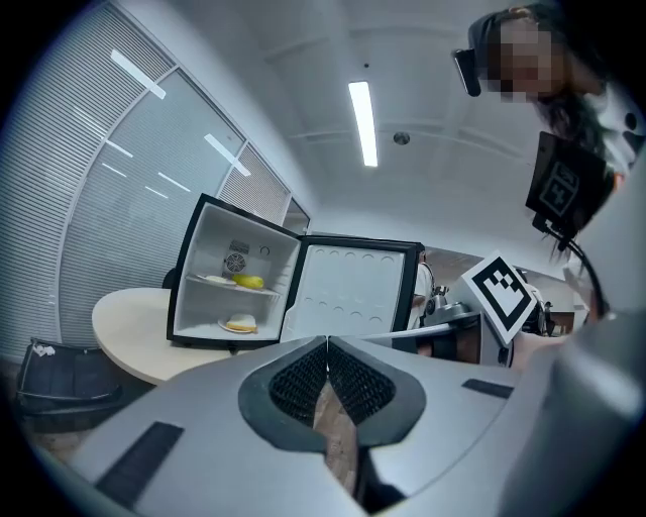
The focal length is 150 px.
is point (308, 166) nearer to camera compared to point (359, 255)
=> no
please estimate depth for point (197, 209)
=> 36 centimeters
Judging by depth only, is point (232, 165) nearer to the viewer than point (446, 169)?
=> yes
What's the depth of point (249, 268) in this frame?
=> 67 centimeters
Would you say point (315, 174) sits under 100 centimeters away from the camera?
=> no
